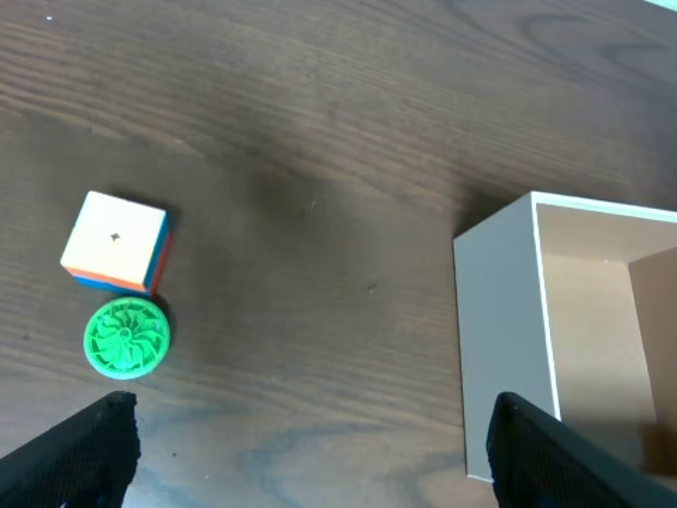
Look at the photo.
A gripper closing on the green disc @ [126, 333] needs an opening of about 5.1 cm.
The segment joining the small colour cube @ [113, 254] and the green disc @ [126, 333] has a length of 5.1 cm.
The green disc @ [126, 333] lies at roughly 28.7 cm from the camera.
